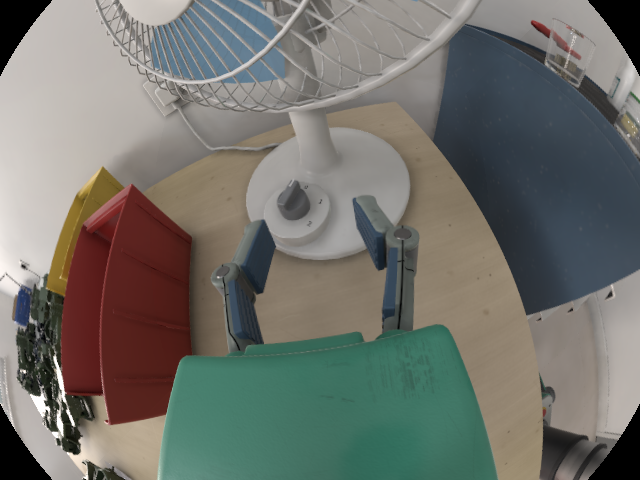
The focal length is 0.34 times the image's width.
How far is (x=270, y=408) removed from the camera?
0.108 ft

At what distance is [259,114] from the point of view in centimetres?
35.7

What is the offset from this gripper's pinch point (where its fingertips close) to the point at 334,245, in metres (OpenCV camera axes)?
(0.019, 0.010, 0.085)

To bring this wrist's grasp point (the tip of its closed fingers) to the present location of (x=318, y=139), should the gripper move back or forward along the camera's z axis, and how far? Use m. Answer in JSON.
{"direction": "forward", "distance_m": 0.063}

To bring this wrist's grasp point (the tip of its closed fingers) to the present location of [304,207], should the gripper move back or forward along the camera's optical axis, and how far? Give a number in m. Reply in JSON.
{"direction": "forward", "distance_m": 0.074}

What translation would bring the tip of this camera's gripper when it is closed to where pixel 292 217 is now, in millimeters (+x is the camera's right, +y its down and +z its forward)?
(-22, -17, 77)

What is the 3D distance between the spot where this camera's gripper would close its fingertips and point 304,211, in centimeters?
8.1

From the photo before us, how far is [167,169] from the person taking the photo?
39.6cm

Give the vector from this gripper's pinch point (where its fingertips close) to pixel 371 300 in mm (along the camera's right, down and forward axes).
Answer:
(54, 63, 71)

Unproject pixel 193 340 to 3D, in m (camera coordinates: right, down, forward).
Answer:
(-0.151, 0.120, 0.209)

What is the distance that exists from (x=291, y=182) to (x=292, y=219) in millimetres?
36

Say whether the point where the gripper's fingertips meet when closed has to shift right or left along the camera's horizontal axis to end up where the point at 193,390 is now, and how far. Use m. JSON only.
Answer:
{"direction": "left", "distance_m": 0.026}

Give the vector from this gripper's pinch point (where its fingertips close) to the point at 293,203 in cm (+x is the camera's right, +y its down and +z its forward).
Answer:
(-2.0, -2.9, 7.3)

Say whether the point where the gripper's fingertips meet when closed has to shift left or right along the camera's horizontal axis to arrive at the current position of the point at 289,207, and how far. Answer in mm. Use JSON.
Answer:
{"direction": "left", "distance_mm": 24}

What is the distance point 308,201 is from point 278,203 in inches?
1.24

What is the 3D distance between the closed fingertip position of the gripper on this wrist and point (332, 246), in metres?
0.088

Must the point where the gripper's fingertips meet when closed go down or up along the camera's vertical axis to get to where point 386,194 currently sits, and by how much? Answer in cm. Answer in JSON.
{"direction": "up", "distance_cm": 4.4}

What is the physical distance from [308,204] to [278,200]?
3.1 centimetres

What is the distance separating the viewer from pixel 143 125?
283mm

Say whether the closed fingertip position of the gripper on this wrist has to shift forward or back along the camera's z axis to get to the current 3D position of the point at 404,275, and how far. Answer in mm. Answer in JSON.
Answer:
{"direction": "back", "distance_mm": 52}
